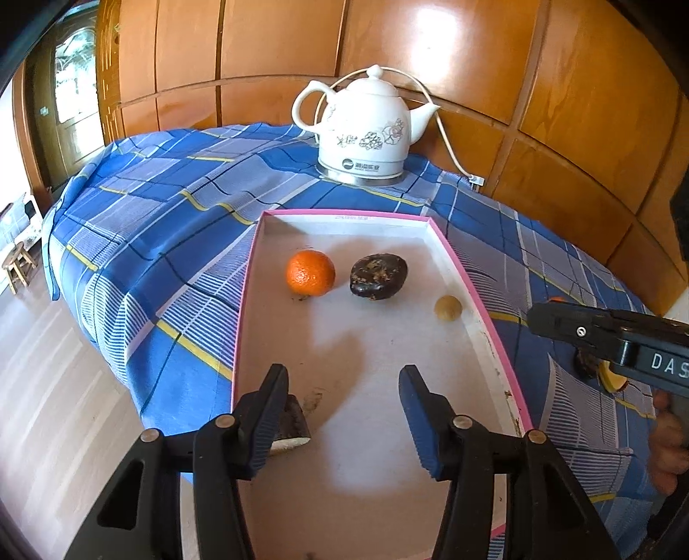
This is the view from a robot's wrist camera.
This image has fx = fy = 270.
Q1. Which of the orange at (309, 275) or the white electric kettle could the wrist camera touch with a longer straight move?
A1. the white electric kettle

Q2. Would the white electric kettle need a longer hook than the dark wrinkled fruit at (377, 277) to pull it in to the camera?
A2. yes

